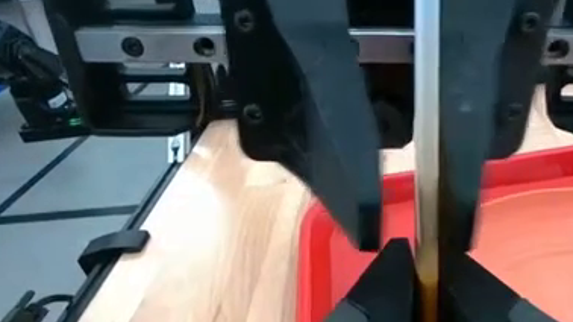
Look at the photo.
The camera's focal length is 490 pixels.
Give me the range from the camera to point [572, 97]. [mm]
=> 143 mm
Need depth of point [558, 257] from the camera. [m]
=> 0.312 m
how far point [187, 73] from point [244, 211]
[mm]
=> 329 mm
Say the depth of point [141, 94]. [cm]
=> 16.1 cm
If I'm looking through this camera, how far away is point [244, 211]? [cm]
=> 47.5 cm
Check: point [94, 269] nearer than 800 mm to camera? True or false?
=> true
